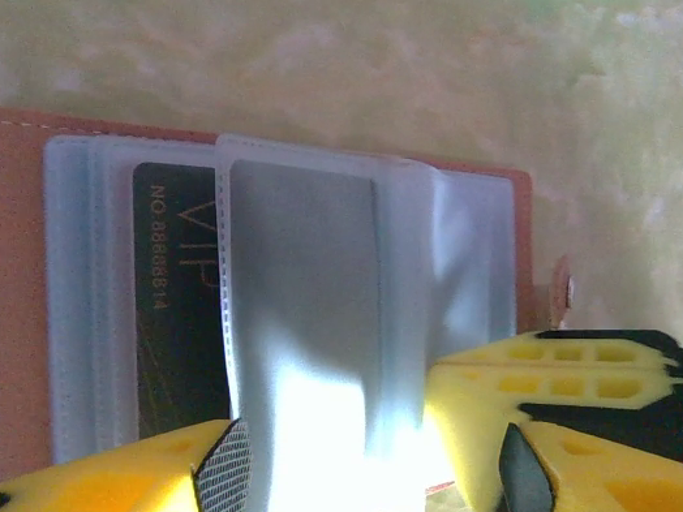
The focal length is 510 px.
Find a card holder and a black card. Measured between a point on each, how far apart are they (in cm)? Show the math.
Card holder: pixel (8, 283), depth ~ 10.1 cm
Black card: pixel (170, 313), depth ~ 10.5 cm
Offset in the image plane ~ 3.1 cm
Depth offset = 10.5 - 10.1 = 0.4 cm
Straight-line distance = sqrt(offset in the image plane**2 + depth offset**2) = sqrt(3.1**2 + 0.4**2) = 3.1 cm
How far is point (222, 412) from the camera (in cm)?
10.9
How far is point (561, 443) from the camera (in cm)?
8.0
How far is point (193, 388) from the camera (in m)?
0.107
